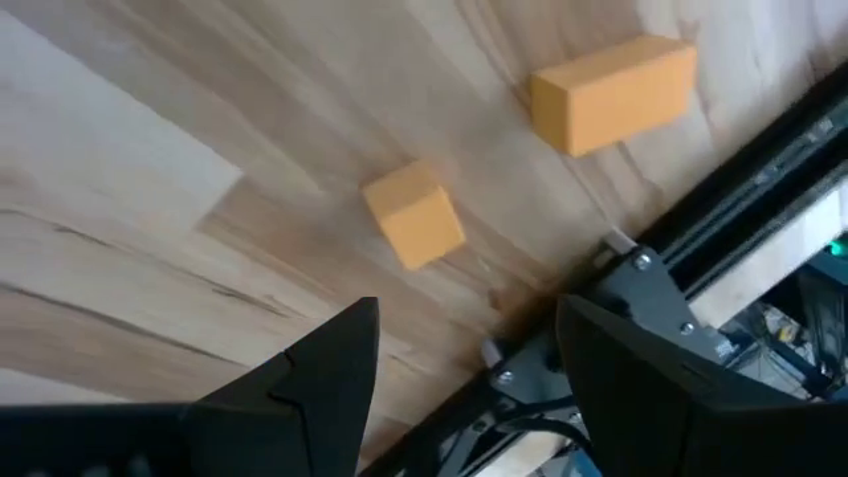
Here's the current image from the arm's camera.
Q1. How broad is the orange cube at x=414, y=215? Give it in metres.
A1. 0.030 metres

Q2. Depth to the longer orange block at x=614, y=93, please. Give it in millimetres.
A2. Roughly 172 millimetres.

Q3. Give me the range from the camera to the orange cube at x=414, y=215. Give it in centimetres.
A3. The camera is 17.1 centimetres from the orange cube at x=414, y=215.

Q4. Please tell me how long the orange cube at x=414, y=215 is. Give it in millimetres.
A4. I make the orange cube at x=414, y=215 about 43 millimetres.

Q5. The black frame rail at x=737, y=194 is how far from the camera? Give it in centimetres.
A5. Close to 25.6 centimetres.

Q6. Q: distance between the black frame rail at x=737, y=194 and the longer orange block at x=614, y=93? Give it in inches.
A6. Around 5.6 inches.

